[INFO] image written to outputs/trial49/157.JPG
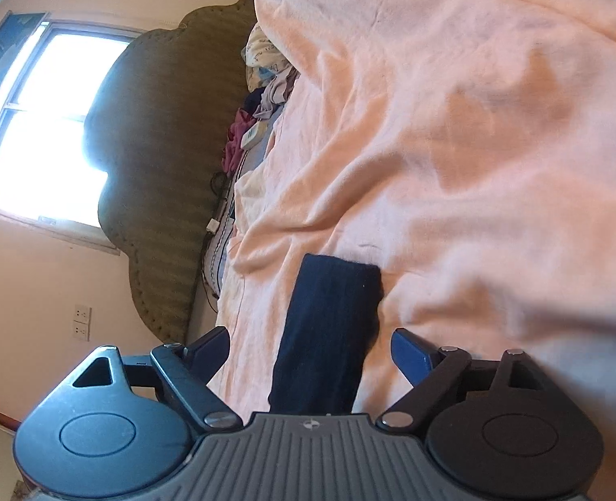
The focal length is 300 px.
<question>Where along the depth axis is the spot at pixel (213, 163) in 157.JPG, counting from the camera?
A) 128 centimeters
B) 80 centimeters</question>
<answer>A</answer>
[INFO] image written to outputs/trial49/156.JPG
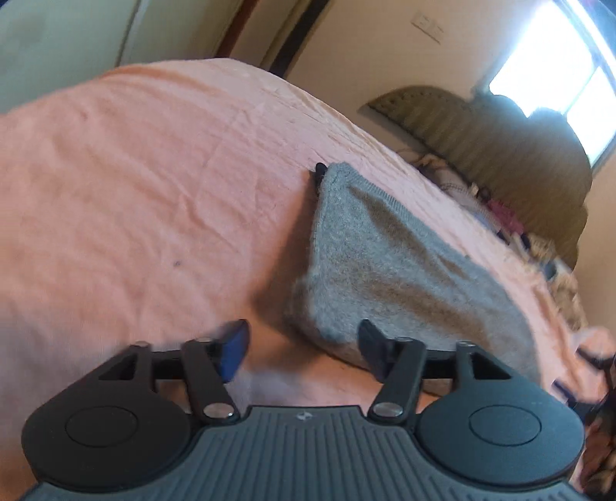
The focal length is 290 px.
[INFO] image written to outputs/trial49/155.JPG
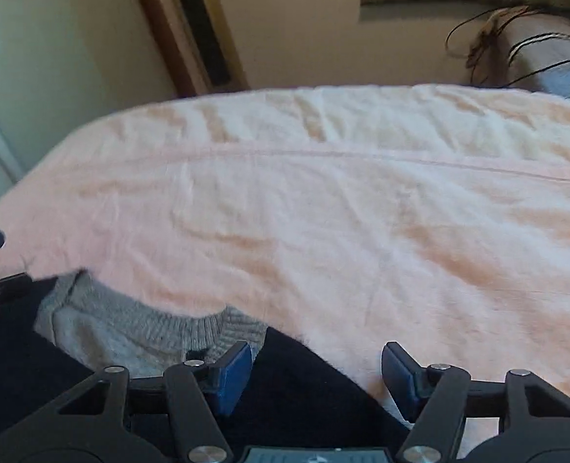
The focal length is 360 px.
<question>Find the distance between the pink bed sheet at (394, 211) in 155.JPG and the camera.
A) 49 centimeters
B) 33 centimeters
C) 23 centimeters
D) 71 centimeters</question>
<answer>C</answer>
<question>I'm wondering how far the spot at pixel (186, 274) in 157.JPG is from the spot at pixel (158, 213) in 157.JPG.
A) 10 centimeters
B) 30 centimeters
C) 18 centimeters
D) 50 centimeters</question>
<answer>B</answer>
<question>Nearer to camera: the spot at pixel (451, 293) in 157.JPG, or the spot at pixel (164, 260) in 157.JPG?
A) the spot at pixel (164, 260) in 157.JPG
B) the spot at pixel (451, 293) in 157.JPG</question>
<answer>B</answer>
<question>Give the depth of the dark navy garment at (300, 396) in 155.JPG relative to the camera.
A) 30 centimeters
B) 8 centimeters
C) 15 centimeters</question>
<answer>C</answer>
